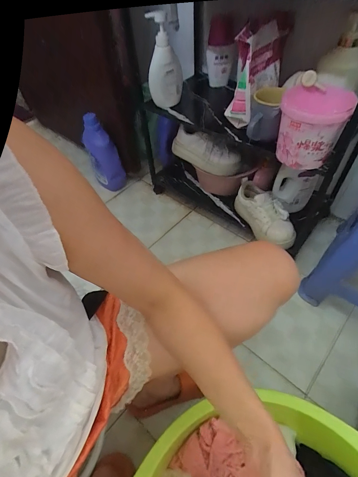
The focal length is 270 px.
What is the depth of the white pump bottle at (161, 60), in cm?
72.4
